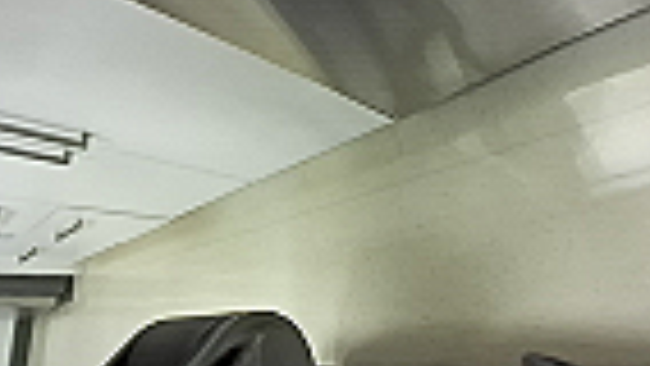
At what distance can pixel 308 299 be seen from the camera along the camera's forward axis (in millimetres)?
1033

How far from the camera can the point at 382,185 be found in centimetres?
93.5

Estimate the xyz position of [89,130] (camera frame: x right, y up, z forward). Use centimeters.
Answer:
(-45.6, 10.2, 79.7)

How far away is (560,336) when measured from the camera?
66.0 cm

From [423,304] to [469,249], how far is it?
0.14 m

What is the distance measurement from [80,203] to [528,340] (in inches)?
46.73

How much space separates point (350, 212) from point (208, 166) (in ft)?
1.17

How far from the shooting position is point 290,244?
1.12m

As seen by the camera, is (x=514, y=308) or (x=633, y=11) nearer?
(x=633, y=11)

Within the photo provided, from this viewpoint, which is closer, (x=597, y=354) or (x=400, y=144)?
(x=597, y=354)

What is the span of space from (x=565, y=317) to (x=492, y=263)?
138 mm

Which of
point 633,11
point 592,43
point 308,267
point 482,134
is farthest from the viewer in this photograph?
point 308,267

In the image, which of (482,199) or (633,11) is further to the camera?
(482,199)

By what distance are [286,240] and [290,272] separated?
8.9 centimetres

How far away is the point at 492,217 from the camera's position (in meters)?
0.76

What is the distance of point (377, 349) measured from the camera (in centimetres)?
86.6

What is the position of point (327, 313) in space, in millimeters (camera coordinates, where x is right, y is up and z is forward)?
(6, -309, 980)

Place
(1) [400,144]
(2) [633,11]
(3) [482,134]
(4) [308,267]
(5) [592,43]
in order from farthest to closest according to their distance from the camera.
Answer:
(4) [308,267], (1) [400,144], (3) [482,134], (5) [592,43], (2) [633,11]

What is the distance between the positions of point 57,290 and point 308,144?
6.904 feet

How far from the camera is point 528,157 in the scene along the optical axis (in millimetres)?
732

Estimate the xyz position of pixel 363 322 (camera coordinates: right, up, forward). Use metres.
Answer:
(0.085, -0.305, 0.904)

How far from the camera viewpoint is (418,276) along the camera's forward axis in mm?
833

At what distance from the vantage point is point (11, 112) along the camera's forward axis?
70.4 centimetres
